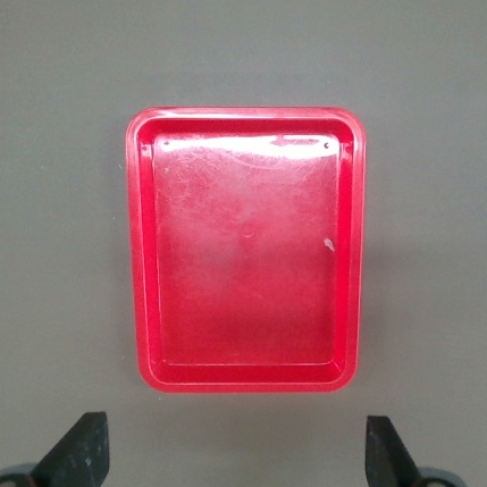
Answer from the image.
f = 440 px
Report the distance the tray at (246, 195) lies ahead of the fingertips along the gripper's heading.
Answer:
Approximately 37.0 cm.
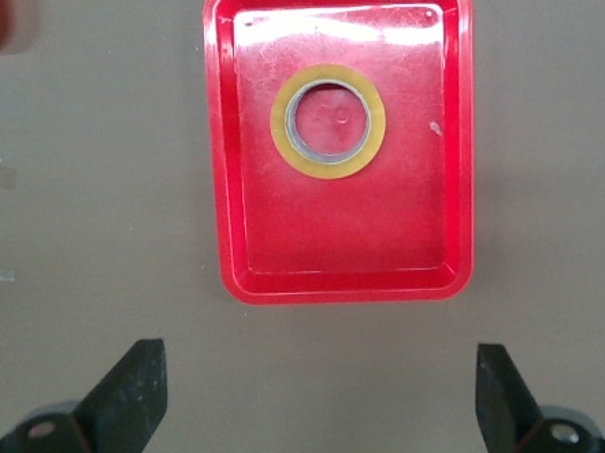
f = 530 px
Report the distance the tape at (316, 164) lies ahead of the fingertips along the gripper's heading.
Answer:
Approximately 36.0 cm.
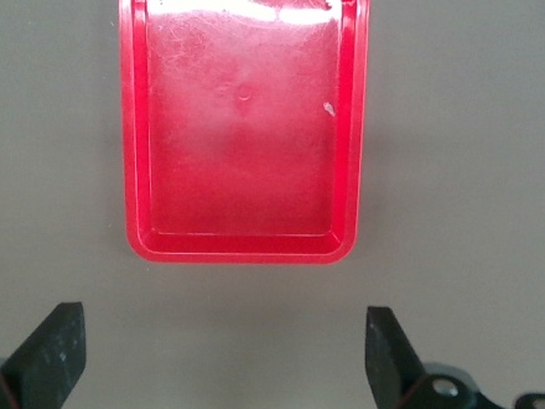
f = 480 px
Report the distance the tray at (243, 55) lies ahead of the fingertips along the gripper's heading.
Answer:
Approximately 39.3 cm.
